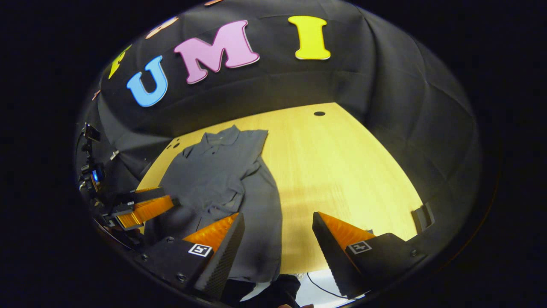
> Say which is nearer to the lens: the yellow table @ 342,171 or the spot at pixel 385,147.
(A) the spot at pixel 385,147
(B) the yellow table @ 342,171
B
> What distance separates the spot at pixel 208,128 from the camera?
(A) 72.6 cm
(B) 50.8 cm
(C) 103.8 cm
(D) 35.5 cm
A
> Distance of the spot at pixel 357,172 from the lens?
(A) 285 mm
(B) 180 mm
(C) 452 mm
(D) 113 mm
A
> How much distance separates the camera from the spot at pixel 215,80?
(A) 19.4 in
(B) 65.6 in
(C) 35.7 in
A
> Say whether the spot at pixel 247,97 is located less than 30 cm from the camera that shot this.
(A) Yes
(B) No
B
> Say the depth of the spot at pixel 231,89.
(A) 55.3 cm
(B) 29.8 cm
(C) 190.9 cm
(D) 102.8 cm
A
